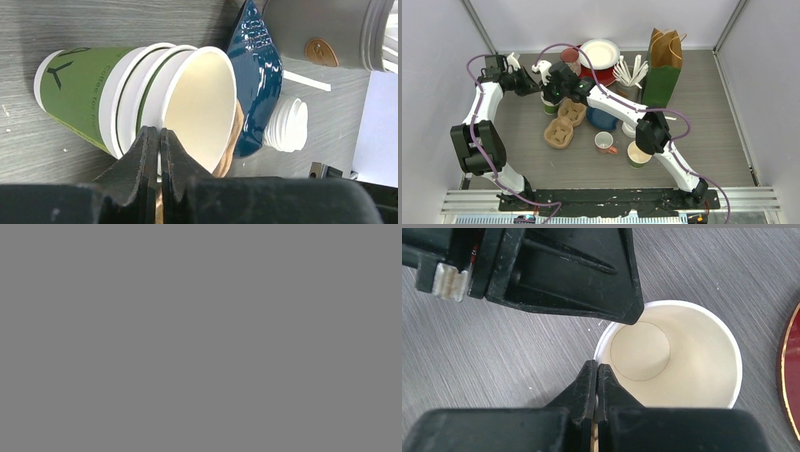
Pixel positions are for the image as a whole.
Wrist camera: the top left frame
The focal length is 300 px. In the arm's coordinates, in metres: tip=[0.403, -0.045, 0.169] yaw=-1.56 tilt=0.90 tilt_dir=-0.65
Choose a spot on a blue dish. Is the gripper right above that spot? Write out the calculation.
Blue dish: at (259, 85)
Where the gripper would land: (53, 85)
Offset right in the picture ≈ 0.286 m
Offset up in the picture ≈ -0.029 m
Picture right, in the arm's axes = (cos(yaw), sin(yaw)) = (cos(-1.56), sin(-1.56)) = (0.011, -1.000)
Picture up, in the arm's axes = (-sin(yaw), cos(yaw)) = (1.000, 0.011)
Move = offset right · picture right + offset up · picture up = 0.286 · (0.011, -1.000) + (-0.029) · (1.000, 0.011) = (-0.026, -0.286) m
Target = tip + move = (0.403, -0.045) + (-0.026, -0.286) = (0.377, -0.331) m
Length of the move = √((-0.026)² + (-0.286)²) = 0.287 m
Lined up (within 0.02 m)? 0.287 ≥ 0.02, so no
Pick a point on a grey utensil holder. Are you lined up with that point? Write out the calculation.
Grey utensil holder: at (332, 31)
Where the gripper would land: (53, 85)
Offset right in the picture ≈ 0.306 m
Offset up in the picture ≈ 0.049 m
Picture right, in the arm's axes = (cos(yaw), sin(yaw)) = (cos(-1.56), sin(-1.56)) = (0.011, -1.000)
Picture up, in the arm's axes = (-sin(yaw), cos(yaw)) = (1.000, 0.011)
Move = offset right · picture right + offset up · picture up = 0.306 · (0.011, -1.000) + 0.049 · (1.000, 0.011) = (0.052, -0.305) m
Target = tip + move = (0.403, -0.045) + (0.052, -0.305) = (0.455, -0.350) m
Length of the move = √(0.052² + (-0.305)²) = 0.309 m
Lined up (within 0.02 m)? 0.309 ≥ 0.02, so no
